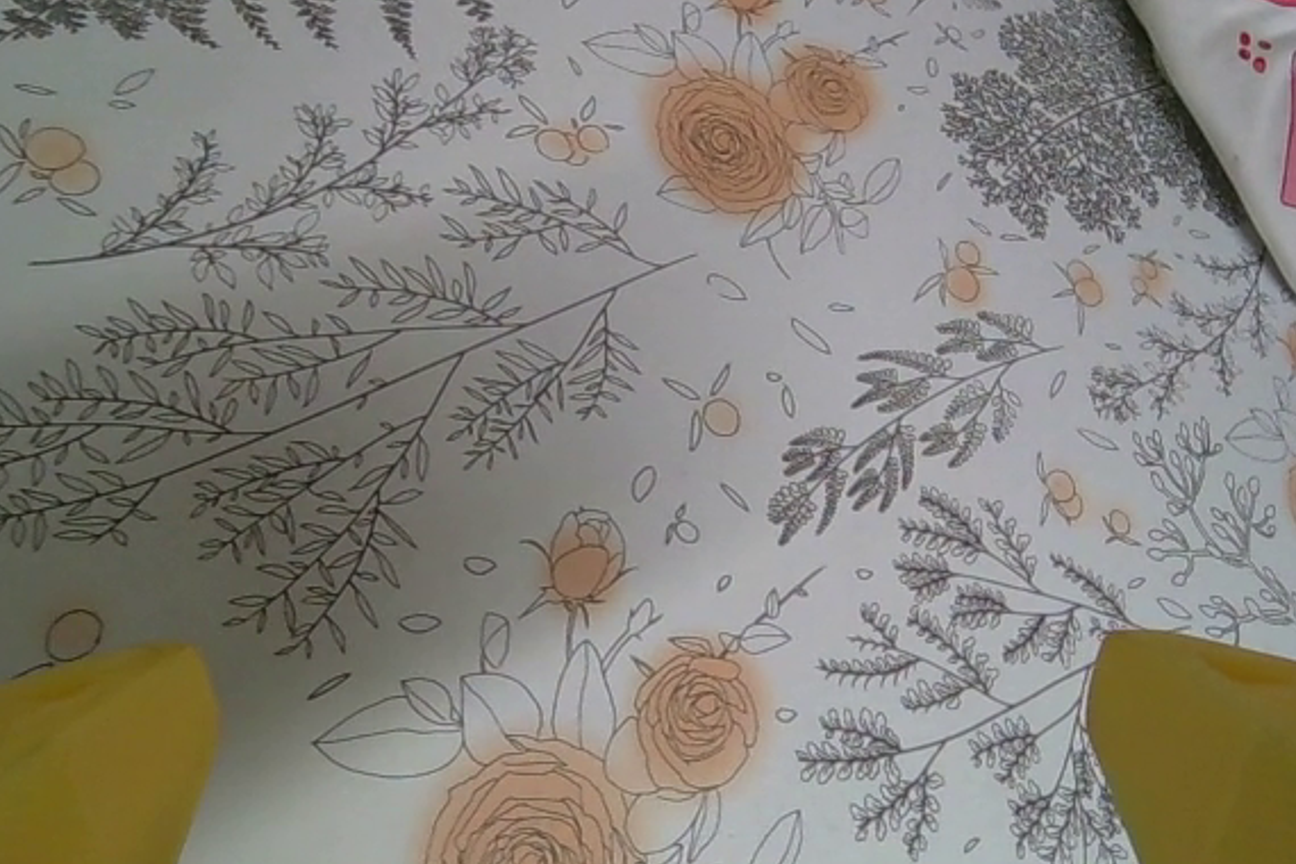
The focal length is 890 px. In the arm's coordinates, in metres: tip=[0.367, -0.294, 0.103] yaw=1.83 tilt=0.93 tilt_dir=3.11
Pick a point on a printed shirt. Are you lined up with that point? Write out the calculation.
Printed shirt: pixel (1240, 37)
Going straight down, the gripper lands at: (492, 714)
Gap right in the image ≈ 0.240 m
Gap up in the image ≈ 0.212 m
Image right, in the arm's axes = (cos(yaw), sin(yaw)) = (cos(1.83), sin(1.83)) = (-0.256, 0.967)
Image up, in the arm's axes = (-sin(yaw), cos(yaw)) = (-0.967, -0.256)
Move = gap right × image right + gap up × image up = 0.240 × (-0.256, 0.967) + 0.212 × (-0.967, -0.256) = (-0.266, 0.178) m
New position = tip + move = (0.367, -0.294) + (-0.266, 0.178) = (0.101, -0.116) m
Length of the move = √((-0.266)² + 0.178²) = 0.320 m
Lined up (within 0.02 m)? 0.320 ≥ 0.02, so no
